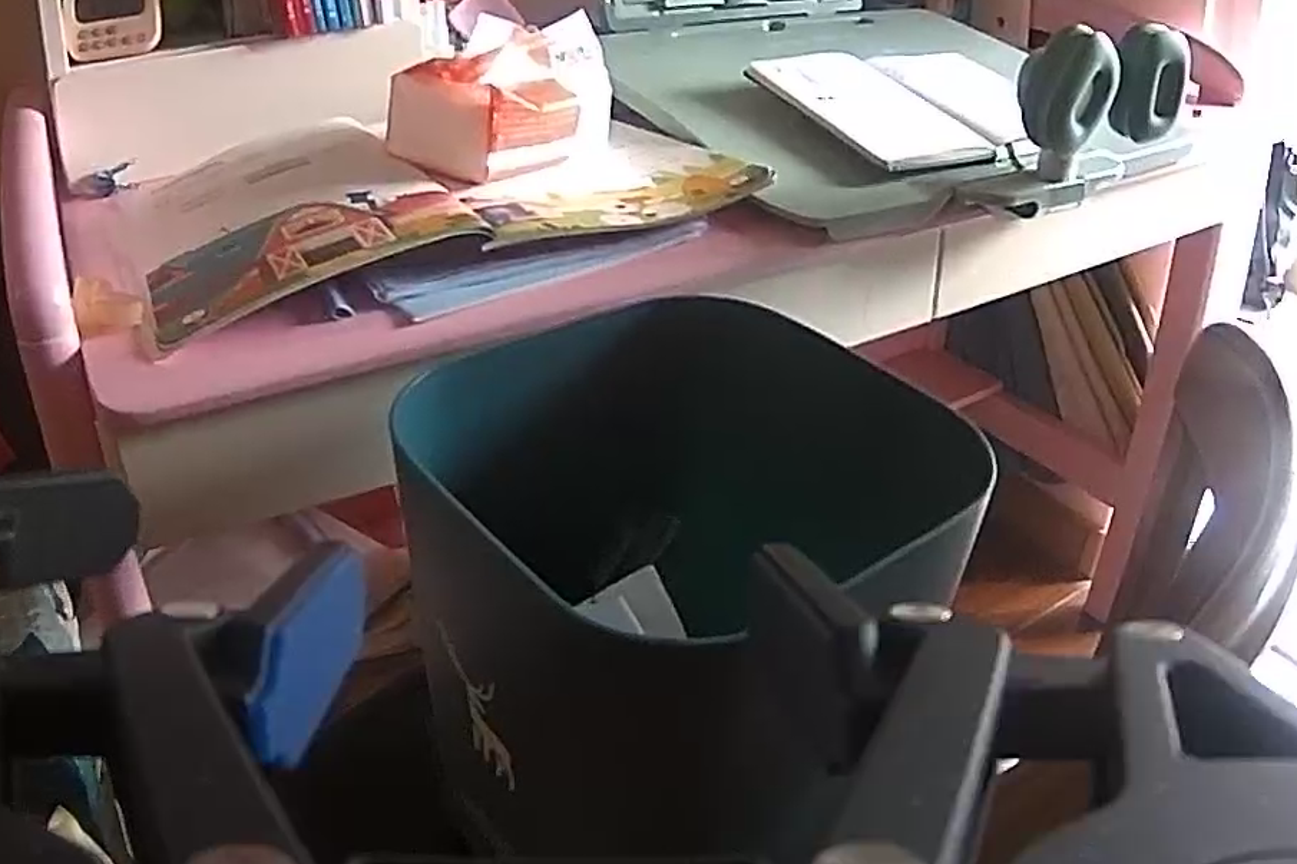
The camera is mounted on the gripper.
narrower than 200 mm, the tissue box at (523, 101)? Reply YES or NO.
YES.

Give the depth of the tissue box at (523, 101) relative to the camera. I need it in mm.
655 mm, roughly.

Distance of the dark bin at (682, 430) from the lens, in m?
I'd say 0.595 m.

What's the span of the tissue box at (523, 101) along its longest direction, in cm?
That's around 15.4 cm.

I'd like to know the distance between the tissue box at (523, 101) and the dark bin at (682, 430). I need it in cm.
I'd say 22.6 cm.

